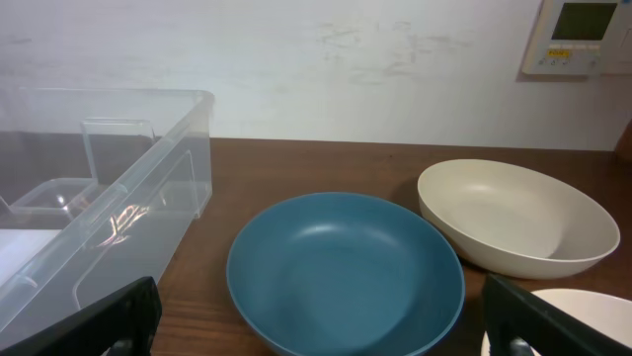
Is the small pale round bowl near <523, 225> sitting left or right of the fingertips? Answer: right
How far should the end effector advance along its axis to be level with the small pale round bowl near <523, 225> in m? Leave out the unit. Answer: 0.270
